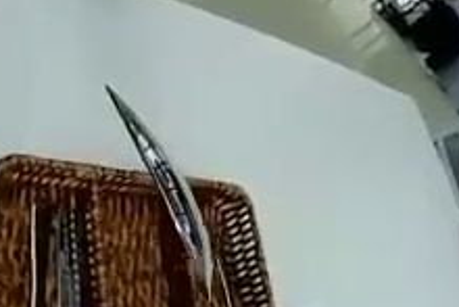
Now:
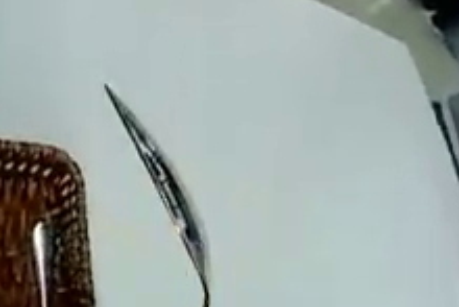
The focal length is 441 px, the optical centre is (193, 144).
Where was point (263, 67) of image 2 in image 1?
[321, 126]
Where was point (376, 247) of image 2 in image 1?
[402, 256]
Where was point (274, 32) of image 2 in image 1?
[324, 97]
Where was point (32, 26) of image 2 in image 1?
[177, 96]
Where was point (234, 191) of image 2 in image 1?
[314, 214]
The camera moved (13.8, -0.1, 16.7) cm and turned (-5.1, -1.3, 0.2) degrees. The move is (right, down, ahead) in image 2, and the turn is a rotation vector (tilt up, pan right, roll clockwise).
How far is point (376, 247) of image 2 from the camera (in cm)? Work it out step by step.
Match in image 1: (402, 256)
Lens distortion: too large to triangulate
Depth ≈ 49.5 cm
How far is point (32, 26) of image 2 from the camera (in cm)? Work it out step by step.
Match in image 1: (177, 96)
Lens distortion: too large to triangulate
Depth ≈ 37.0 cm
